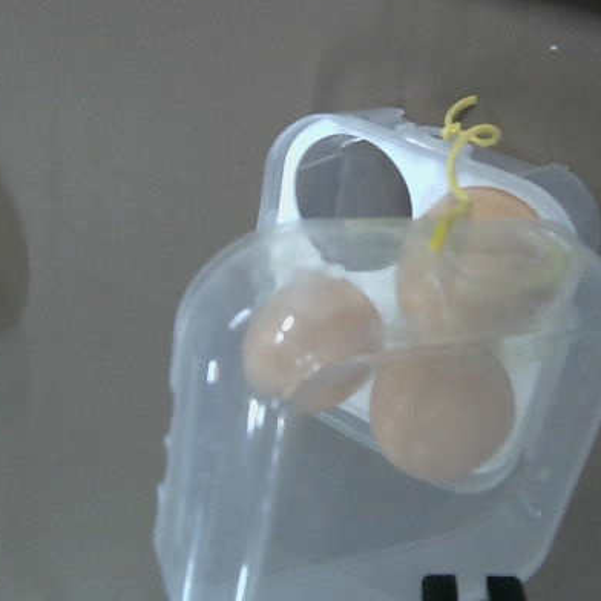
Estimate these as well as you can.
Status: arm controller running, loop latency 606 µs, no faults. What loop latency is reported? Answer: 606 µs
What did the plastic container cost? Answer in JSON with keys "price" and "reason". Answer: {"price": null, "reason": "The price can't be told from a photo."}
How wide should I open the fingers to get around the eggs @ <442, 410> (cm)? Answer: about 4.1 cm
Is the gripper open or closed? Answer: The two dark tips at the bottom edge have a gap between them, so the gripper looks at least partly open.
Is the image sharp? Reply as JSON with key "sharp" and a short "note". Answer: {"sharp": false, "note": "The image is somewhat soft and blurry."}
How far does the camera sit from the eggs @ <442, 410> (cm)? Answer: about 19.6 cm
